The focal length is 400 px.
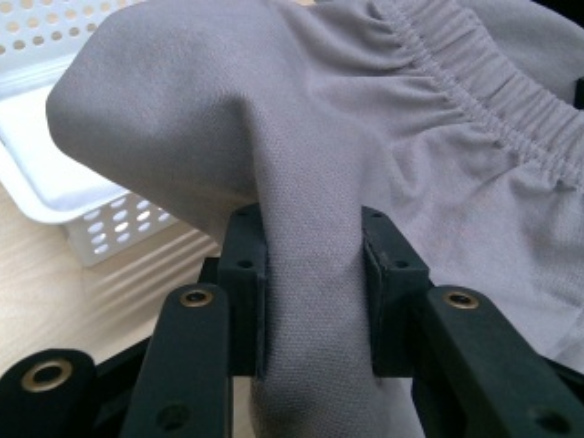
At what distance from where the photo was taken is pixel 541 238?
6.14 inches

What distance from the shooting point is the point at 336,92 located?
166mm

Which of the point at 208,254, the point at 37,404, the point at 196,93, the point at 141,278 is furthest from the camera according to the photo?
the point at 208,254

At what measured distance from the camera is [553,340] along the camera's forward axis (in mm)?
149

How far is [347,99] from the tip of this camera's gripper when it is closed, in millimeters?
80

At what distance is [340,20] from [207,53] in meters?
0.089

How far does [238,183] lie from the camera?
115mm

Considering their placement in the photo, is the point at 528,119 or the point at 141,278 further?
the point at 141,278

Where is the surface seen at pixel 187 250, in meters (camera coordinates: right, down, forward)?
(-0.076, 0.023, 0.282)

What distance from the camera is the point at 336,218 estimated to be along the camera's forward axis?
9.2 cm

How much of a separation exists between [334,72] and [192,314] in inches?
5.36

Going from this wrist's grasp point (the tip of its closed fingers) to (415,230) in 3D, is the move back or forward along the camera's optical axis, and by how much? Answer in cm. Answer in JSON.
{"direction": "forward", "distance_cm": 4.6}

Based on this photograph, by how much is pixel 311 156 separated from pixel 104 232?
0.589 ft

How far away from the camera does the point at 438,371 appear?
6.8 centimetres

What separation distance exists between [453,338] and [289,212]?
4.3 cm

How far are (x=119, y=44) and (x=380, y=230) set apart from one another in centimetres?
9.0

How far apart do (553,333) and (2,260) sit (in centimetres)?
29.9

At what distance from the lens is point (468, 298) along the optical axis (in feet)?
0.243

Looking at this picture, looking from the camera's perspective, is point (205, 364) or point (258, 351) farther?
point (258, 351)

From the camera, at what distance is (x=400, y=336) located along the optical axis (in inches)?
3.15

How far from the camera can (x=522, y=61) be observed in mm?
175

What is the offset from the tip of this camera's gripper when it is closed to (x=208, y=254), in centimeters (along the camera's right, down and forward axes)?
(-6.5, 1.8, 17.1)

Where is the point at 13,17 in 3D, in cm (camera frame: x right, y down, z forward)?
(-20.9, -15.2, 28.6)

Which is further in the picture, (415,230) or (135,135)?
(415,230)

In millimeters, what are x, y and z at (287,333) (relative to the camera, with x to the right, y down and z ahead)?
(-1, 24, 82)

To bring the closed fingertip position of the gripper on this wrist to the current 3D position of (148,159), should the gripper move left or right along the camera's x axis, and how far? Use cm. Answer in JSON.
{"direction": "left", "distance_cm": 4.7}

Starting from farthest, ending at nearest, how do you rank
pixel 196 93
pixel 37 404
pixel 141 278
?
pixel 141 278 → pixel 196 93 → pixel 37 404
